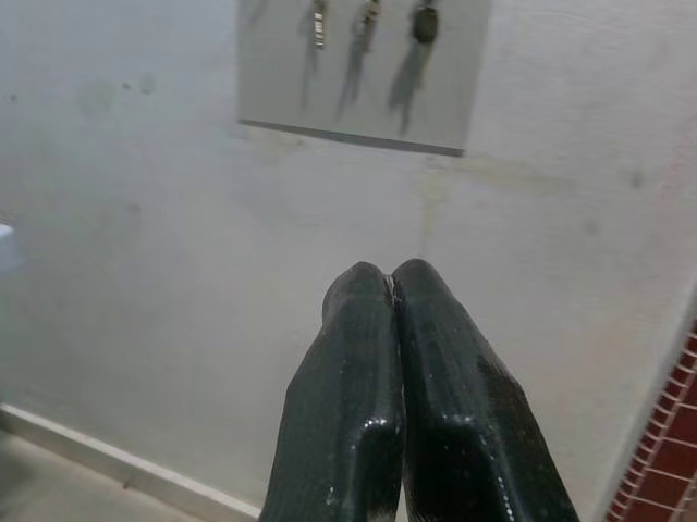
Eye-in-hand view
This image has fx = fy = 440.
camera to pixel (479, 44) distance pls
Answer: 0.455 meters
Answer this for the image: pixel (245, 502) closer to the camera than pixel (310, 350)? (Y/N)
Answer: N
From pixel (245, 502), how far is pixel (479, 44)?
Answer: 0.913 meters
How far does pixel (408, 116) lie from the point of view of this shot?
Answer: 0.506 meters
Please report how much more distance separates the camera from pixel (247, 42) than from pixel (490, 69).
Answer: 0.081 meters
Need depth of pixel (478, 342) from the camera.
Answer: 0.069 meters
